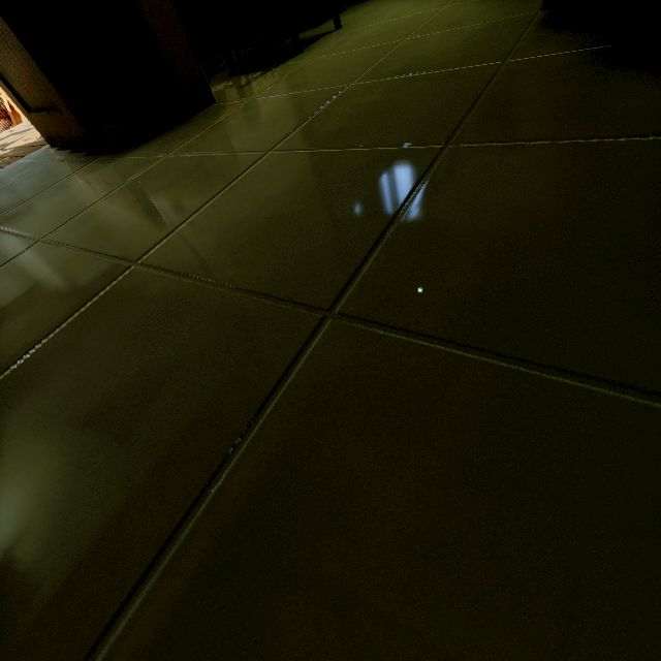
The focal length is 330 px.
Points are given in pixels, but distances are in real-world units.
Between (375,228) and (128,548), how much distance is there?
1.74 feet

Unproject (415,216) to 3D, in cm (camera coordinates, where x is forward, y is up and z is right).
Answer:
(56, 19, 14)

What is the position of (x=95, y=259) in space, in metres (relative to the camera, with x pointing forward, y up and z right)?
(0.77, 0.17, -0.55)

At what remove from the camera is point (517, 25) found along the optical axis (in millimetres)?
1118

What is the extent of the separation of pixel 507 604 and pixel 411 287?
334 mm

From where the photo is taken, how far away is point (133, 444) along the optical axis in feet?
1.32

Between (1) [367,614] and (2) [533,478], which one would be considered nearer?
(1) [367,614]

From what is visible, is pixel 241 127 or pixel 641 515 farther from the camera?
pixel 241 127

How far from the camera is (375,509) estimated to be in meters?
0.29

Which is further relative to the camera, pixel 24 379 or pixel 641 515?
pixel 24 379

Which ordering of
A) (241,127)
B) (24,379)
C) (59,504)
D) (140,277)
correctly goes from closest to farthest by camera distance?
1. (59,504)
2. (24,379)
3. (140,277)
4. (241,127)

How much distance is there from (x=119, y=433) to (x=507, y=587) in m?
0.44

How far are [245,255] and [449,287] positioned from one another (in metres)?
0.37

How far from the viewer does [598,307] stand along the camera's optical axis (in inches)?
14.2

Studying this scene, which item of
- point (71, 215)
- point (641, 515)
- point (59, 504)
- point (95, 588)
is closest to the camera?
point (641, 515)

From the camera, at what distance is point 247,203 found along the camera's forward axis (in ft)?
2.48

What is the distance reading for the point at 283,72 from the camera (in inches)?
63.4

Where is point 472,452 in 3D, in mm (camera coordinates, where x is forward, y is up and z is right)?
(299, -111, 128)

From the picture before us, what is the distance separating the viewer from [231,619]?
0.27 meters

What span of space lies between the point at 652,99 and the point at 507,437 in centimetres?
74

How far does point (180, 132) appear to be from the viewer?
136 centimetres

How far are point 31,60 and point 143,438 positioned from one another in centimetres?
164

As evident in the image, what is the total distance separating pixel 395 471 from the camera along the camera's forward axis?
306mm
